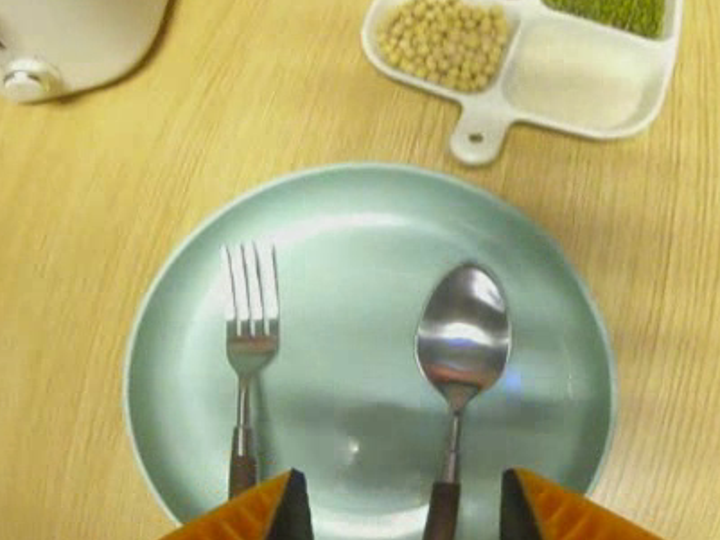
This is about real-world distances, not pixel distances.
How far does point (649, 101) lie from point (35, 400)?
0.370 meters

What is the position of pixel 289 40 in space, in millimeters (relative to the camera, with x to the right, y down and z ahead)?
(-42, -151, 314)

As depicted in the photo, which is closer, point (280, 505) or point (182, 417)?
point (280, 505)

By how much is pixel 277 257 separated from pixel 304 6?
0.180m

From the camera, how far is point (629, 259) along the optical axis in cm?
25.2

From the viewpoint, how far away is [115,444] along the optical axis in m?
0.272

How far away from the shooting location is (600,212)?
0.850 ft

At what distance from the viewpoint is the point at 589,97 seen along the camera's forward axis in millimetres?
263

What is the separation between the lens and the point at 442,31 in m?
0.286

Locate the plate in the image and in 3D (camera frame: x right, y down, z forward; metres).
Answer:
(176,293), at (-0.083, 0.013, 0.259)

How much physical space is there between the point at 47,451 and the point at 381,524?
7.31 inches

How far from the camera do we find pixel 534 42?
27.3cm

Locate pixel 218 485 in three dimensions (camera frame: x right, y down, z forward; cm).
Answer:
(-6.6, 11.3, 24.7)

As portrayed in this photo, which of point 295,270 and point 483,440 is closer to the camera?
point 483,440

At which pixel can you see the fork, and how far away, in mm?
(248, 354), 260 mm

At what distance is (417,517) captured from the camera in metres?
0.236

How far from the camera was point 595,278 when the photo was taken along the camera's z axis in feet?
0.831

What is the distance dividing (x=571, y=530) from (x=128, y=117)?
0.326m

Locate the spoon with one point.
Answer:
(449,436)
